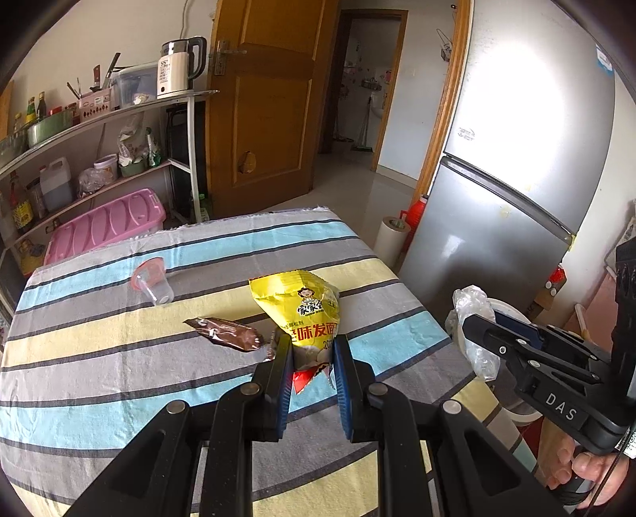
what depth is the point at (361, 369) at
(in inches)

4 inches

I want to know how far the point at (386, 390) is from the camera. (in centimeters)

8 centimeters

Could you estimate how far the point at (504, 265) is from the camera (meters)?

0.58 meters

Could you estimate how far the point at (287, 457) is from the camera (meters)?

0.14 meters

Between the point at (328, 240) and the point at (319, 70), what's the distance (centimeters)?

138 centimeters

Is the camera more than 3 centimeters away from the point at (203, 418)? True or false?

True

